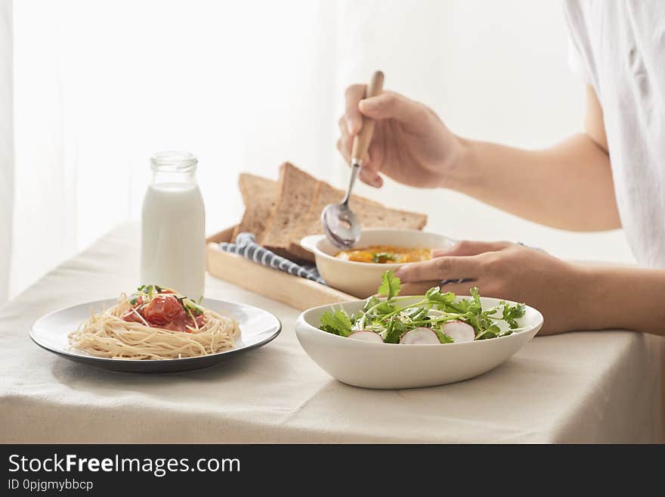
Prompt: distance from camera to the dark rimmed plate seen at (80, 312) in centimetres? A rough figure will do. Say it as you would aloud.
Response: one hundred eighteen centimetres

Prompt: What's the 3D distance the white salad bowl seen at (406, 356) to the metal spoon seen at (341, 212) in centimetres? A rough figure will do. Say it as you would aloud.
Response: forty-three centimetres

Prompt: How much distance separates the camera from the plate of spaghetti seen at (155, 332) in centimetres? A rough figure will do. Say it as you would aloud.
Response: one hundred eight centimetres

